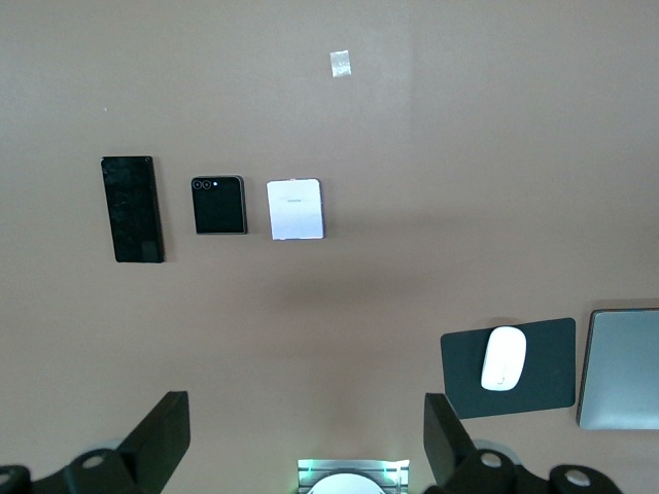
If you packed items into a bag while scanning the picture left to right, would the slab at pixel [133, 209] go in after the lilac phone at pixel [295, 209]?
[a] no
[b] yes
a
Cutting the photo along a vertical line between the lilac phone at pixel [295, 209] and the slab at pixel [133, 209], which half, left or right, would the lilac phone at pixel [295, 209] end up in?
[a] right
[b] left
a
